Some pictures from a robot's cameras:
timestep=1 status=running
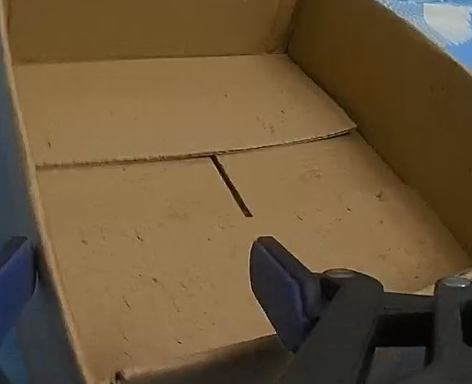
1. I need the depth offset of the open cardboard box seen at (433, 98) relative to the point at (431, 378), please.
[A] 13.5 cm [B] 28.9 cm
[B] 28.9 cm
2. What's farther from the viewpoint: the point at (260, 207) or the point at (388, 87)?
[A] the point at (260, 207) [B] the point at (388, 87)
[B] the point at (388, 87)
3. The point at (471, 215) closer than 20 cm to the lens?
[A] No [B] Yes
[A] No
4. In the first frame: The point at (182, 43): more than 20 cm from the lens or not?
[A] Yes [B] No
[A] Yes
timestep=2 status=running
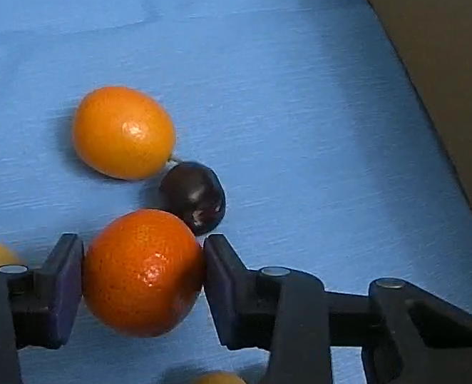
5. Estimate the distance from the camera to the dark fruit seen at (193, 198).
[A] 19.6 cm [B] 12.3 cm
[A] 19.6 cm
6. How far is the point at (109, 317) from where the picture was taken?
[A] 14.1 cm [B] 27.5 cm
[A] 14.1 cm
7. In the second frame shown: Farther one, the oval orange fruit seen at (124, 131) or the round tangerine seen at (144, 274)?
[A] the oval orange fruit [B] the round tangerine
[A] the oval orange fruit
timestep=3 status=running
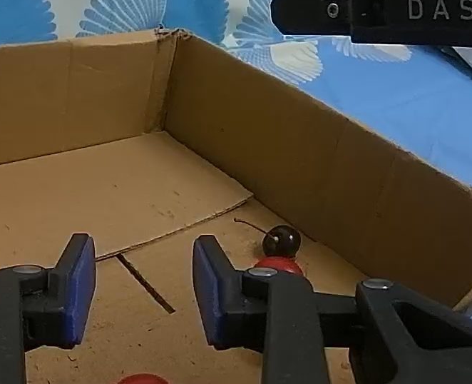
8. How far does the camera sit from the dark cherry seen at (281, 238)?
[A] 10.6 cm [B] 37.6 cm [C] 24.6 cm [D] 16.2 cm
[B] 37.6 cm
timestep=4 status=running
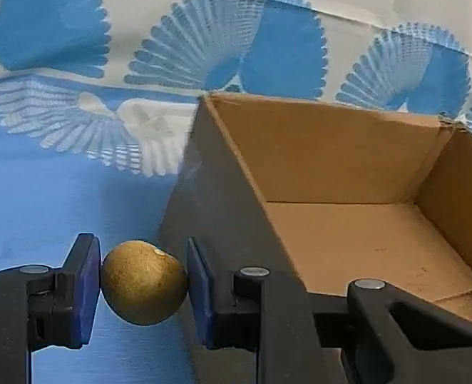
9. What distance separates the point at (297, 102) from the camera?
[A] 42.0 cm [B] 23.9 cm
[A] 42.0 cm
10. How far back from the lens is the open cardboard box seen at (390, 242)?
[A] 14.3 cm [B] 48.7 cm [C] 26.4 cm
[B] 48.7 cm
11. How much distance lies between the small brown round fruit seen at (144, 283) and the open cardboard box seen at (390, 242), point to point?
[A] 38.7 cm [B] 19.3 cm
[A] 38.7 cm
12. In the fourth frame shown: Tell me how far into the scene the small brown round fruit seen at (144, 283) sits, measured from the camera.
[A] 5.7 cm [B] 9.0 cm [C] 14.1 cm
[C] 14.1 cm
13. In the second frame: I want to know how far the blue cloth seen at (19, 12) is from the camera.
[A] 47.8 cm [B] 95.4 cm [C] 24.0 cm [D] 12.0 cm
[C] 24.0 cm
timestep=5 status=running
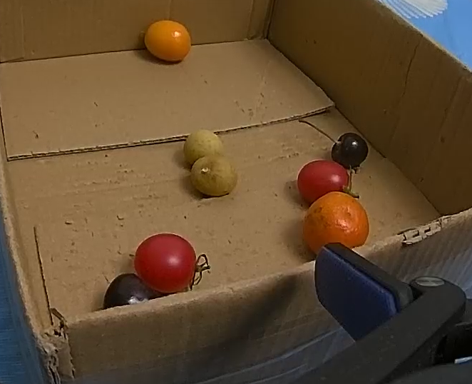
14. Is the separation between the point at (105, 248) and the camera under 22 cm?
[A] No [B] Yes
[A] No
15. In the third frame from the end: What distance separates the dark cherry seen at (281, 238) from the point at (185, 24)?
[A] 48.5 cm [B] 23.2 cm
[A] 48.5 cm
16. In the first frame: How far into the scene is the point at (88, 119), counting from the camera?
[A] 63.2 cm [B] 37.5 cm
[B] 37.5 cm
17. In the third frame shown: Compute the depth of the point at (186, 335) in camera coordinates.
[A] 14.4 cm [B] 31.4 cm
[B] 31.4 cm
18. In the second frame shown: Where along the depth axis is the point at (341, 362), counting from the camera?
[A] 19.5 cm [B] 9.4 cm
[A] 19.5 cm
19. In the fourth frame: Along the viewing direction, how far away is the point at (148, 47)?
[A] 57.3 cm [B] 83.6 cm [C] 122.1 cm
[A] 57.3 cm
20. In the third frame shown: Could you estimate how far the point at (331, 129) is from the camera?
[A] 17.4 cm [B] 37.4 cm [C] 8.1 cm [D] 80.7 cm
[B] 37.4 cm
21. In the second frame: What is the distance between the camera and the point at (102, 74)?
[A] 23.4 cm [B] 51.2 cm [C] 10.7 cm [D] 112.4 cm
[A] 23.4 cm
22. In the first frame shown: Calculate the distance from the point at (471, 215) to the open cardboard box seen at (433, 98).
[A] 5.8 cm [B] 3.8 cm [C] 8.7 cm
[C] 8.7 cm
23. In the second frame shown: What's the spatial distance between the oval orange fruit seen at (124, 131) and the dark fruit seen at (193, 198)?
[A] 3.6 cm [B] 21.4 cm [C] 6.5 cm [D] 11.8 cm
[A] 3.6 cm
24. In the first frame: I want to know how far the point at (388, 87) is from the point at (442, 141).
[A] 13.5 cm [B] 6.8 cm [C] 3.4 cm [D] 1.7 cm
[B] 6.8 cm
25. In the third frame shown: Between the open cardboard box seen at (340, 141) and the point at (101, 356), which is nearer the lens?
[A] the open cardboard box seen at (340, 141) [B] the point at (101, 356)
[B] the point at (101, 356)
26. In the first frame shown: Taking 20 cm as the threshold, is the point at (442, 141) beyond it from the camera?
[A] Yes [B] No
[A] Yes
